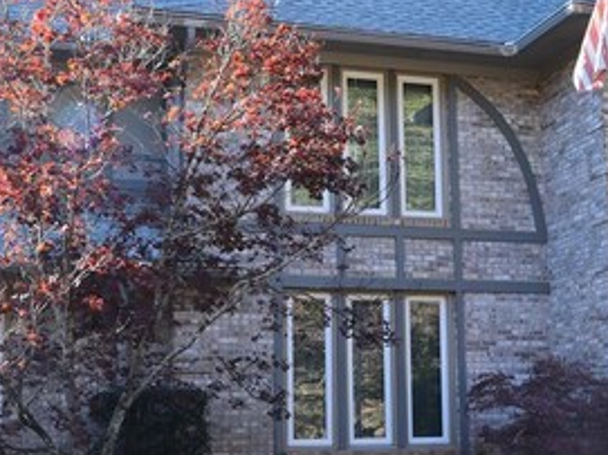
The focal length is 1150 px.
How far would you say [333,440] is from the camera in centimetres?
1507

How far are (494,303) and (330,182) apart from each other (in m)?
5.98

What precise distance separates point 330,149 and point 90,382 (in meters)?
3.97

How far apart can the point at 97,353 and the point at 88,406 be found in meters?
2.83

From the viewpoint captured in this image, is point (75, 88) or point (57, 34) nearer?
point (57, 34)

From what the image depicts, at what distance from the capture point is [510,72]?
16.6 m

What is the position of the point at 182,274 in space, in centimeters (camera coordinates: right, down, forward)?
(-109, 43, 1050)

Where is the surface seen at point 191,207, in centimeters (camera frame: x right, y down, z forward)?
(-102, -18, 1061)

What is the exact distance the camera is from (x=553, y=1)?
1698 cm

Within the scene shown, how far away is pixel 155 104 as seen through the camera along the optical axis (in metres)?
14.8

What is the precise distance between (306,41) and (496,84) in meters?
5.77

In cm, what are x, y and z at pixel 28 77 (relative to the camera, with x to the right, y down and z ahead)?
(-242, -132, 1034)

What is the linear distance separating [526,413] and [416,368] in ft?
6.41

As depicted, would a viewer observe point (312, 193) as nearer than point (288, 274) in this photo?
Yes

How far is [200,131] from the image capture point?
10.5 m

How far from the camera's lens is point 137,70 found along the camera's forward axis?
34.7ft

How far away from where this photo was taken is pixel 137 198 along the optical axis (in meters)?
11.5

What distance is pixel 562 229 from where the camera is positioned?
1604 cm

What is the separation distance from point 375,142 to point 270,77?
5.70m

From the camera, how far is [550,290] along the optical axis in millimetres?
16219

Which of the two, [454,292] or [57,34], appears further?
[454,292]
